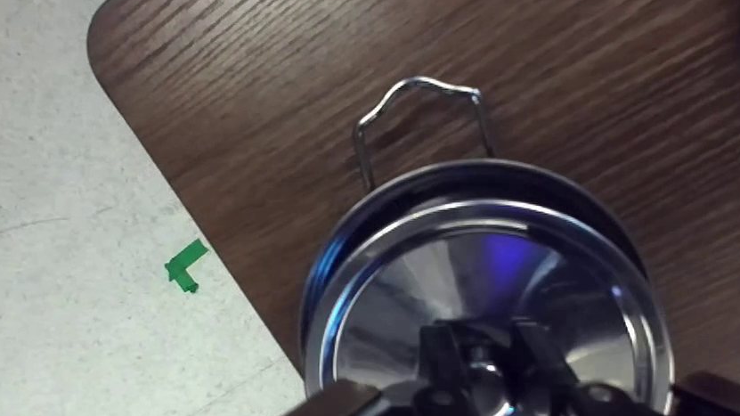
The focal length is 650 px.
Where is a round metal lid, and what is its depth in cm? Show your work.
Position in the image: (482, 256)
Edges: (324, 291), (658, 308)
Size in the image = sqrt((658 - 324)^2 + (308 - 291)^2) = 334 px
Real size ≈ 8.7 cm
Depth = focal length * real size / size in the image = 650 * 8.7 / 334 = 16.9 cm
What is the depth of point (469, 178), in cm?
17.4
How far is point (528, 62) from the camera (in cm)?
18.8
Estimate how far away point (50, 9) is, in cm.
85.7
